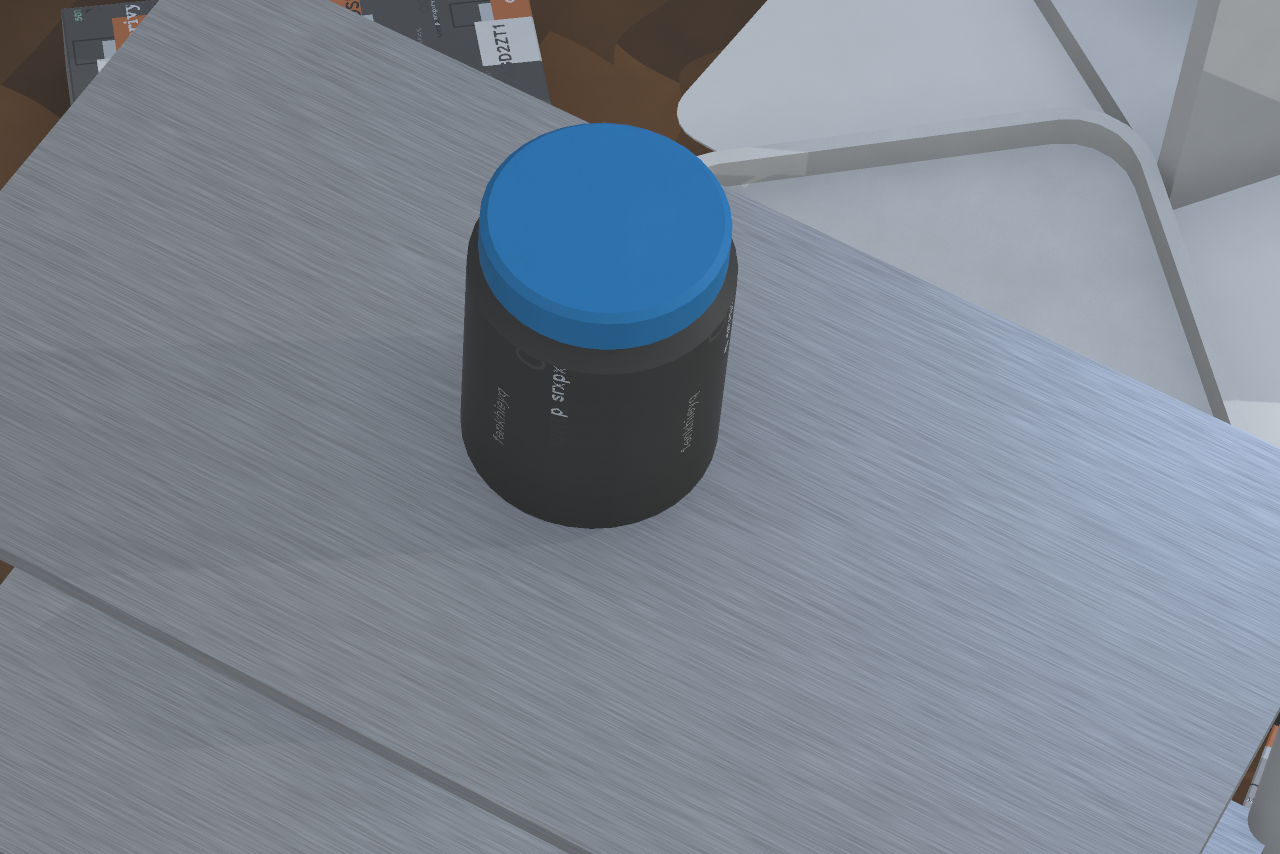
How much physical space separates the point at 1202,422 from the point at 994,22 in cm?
58.1

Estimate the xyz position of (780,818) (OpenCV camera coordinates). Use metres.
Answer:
(0.037, 0.102, 1.119)

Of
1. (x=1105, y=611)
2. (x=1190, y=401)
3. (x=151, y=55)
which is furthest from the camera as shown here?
(x=1190, y=401)

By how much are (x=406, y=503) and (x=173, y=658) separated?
20.2 centimetres

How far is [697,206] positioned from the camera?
1.11 metres

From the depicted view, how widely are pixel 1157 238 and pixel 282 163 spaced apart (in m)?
0.55

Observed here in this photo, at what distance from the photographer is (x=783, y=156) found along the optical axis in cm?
168.7

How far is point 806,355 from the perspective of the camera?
3.951 ft

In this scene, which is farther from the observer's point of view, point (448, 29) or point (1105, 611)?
point (448, 29)

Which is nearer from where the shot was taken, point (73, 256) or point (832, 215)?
point (73, 256)

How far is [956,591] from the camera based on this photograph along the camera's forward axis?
116.2 cm

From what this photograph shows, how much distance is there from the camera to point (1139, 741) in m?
1.14

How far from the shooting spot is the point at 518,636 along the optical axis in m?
1.15

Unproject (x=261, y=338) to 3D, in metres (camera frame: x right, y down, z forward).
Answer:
(-0.105, -0.025, 1.197)

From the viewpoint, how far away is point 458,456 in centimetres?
117.8

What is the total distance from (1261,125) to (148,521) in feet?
2.16

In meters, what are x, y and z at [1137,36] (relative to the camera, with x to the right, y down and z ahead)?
(0.201, -0.158, 1.739)

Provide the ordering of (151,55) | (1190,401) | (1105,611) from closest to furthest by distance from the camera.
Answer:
(1105,611), (151,55), (1190,401)

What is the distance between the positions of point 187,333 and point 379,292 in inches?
2.17

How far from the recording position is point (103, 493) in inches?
45.85

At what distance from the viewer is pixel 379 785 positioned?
132.4 cm

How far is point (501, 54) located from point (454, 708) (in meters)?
0.59
